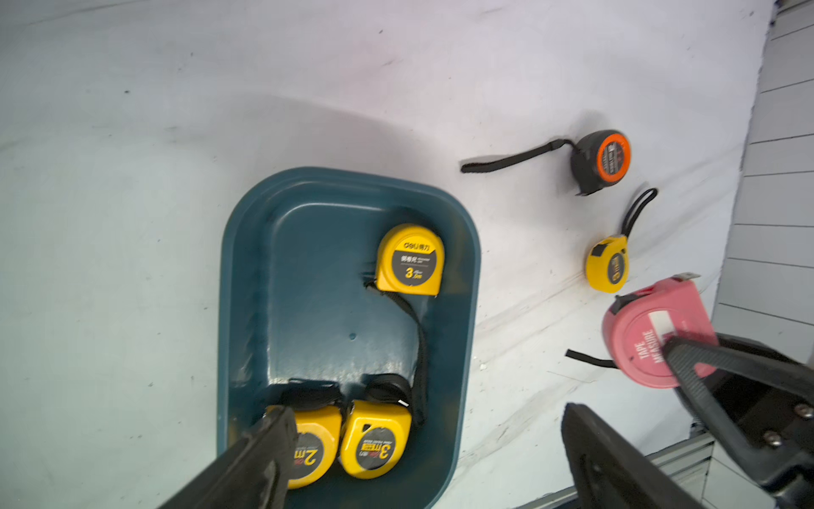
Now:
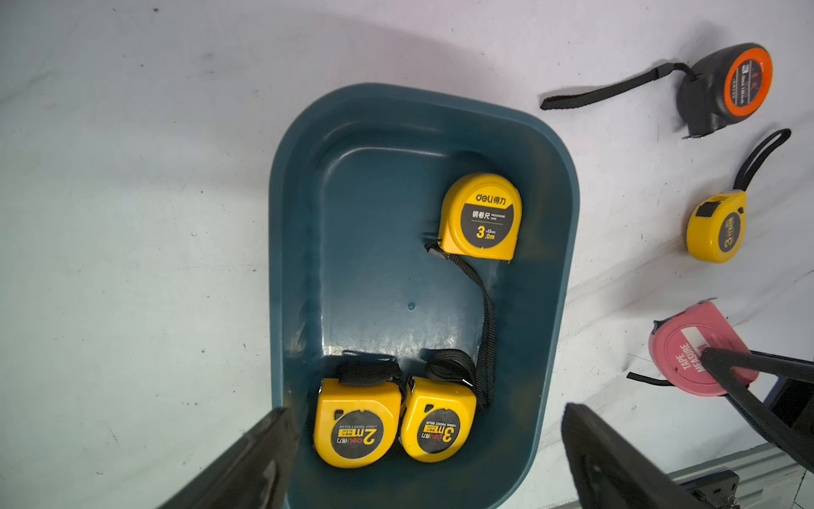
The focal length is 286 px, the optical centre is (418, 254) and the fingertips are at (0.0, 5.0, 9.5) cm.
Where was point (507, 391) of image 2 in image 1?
[437, 409]
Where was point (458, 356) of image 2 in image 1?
[396, 379]
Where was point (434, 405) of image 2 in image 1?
[371, 425]
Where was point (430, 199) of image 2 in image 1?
[367, 245]
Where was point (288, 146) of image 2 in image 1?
[238, 214]
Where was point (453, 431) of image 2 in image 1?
[389, 448]
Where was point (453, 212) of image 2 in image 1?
[385, 257]
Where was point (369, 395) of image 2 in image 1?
[311, 418]
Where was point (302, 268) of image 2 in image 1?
[251, 306]
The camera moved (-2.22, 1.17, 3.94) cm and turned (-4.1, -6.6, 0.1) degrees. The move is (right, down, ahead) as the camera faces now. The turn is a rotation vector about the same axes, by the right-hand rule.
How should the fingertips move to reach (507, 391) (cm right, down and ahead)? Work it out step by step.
In image 1: (437, 409)
Lens distortion: small
Corrected for the turn = (437, 409) rotated by (4.1, 6.6, -0.1) degrees = (469, 385)
Shift in x = 469 - 507 = -38 px
Pixels from centre = 469 - 418 = 51 px
Depth = (focal length * move right - pixels from centre * move ahead) / shift = (286 * (-2.22) - 51 * 3.94) / (-38) = (-634.92 - 200.94) / (-38) = -835.86 / (-38) = 22.0 cm
Right of the camera ≈ 6.8 cm
Down from the camera ≈ 9.8 cm
Offset = (right, down, depth) - fingertips = (6.8, 9.8, 22.0) - (0.0, 5.0, 9.5) = (6.8, 4.8, 12.5) cm
If I closed now, would that point be between the fingertips? no
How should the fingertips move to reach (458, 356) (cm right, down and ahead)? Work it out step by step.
In image 1: (396, 379)
Lens distortion: small
Corrected for the turn = (396, 379) rotated by (4.1, 6.6, -0.1) degrees = (429, 355)
Shift in x = 429 - 458 = -29 px
Pixels from centre = 429 - 418 = 11 px
Depth = (focal length * move right - pixels from centre * move ahead) / shift = (286 * (-2.22) - 11 * 3.94) / (-29) = (-634.92 - 43.34) / (-29) = -678.26 / (-29) = 23.4 cm
Right of the camera ≈ 3.3 cm
Down from the camera ≈ 7.8 cm
Offset = (right, down, depth) - fingertips = (3.3, 7.8, 23.4) - (0.0, 5.0, 9.5) = (3.3, 2.8, 13.9) cm
If I closed now, would that point be between the fingertips? no
